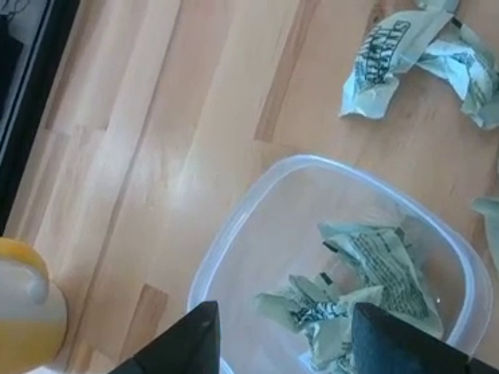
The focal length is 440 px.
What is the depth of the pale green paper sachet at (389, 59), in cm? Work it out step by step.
True span ≈ 2.2 cm
Endpoints: (364, 42), (406, 71)
Span in the image = sqrt((406 - 364)^2 + (71 - 42)^2) = 51 px
Distance from the camera = focal length * true span / span in the image = 440 * 2.2 / 51 = 19.0 cm
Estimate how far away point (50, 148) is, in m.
0.350
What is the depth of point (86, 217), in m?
0.305
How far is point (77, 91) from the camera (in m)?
0.342
